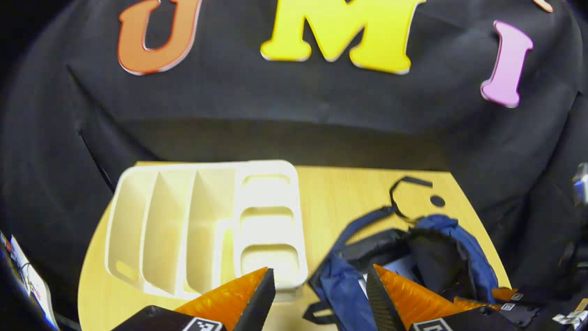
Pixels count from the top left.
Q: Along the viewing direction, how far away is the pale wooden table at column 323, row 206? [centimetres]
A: 53.4 centimetres
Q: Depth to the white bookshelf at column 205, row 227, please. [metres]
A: 0.397 metres
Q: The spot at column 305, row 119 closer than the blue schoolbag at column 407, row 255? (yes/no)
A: no
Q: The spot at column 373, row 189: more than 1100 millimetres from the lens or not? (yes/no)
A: no
